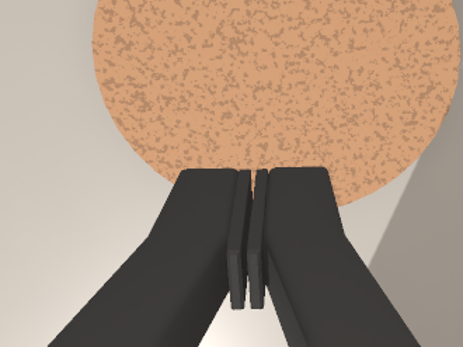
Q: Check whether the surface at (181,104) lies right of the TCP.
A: no
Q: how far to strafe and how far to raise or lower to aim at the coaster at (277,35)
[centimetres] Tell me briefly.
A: It needs 0.1 centimeters right and 0.0 centimeters up.
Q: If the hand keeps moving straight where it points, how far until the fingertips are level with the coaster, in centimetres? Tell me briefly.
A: Approximately 7.1 centimeters.
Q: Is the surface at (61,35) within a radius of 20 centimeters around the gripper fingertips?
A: yes
